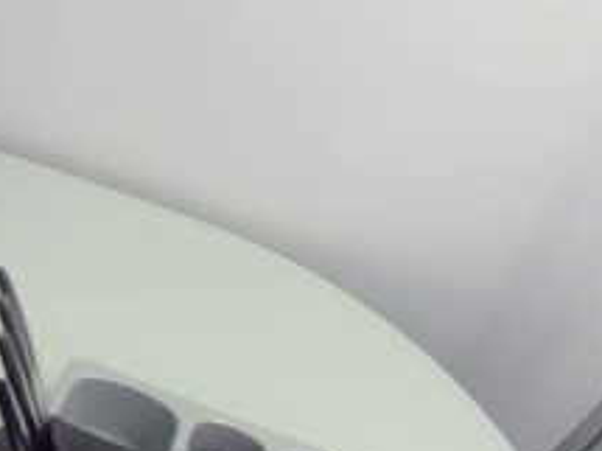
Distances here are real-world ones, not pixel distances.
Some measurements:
What's the straight distance from the spot at pixel (12, 211) over to the spot at pixel (326, 427)? No need to be exact. Spell it out. three hundred sixty-five millimetres
Is the spot at pixel (60, 149) less than 2000 millimetres away from where the picture was taken? yes
Give me the range from the camera to the spot at pixel (9, 141). No need to be exact. Spell it out. six hundred seventy-three millimetres
The spot at pixel (155, 443) or the spot at pixel (326, 427), farther from camera? the spot at pixel (326, 427)
What's the camera's distance to the spot at pixel (455, 396)? No need to be exact. Spell it out. six hundred fifty-four millimetres
